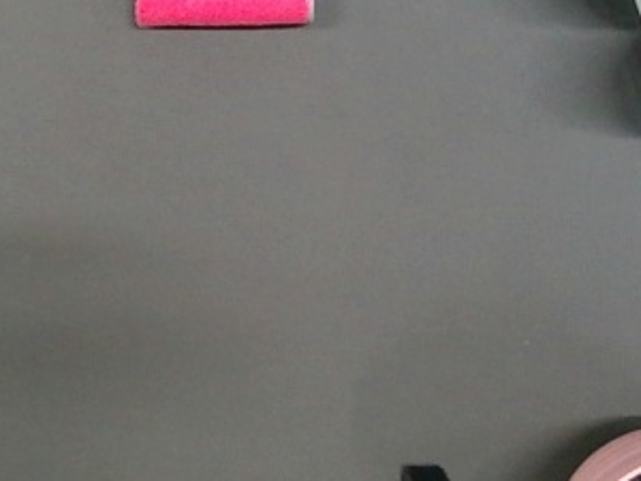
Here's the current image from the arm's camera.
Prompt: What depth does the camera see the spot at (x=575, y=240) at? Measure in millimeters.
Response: 633 mm from the camera.

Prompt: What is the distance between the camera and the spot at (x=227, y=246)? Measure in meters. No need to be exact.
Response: It's about 0.61 m away.

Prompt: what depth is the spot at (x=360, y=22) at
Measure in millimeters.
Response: 577 mm.

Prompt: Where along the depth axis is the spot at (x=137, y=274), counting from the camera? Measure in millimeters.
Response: It's about 615 mm away.

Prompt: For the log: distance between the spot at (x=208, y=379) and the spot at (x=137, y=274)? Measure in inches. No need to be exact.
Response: Close to 4 in.

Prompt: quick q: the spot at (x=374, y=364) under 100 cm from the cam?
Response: Yes.

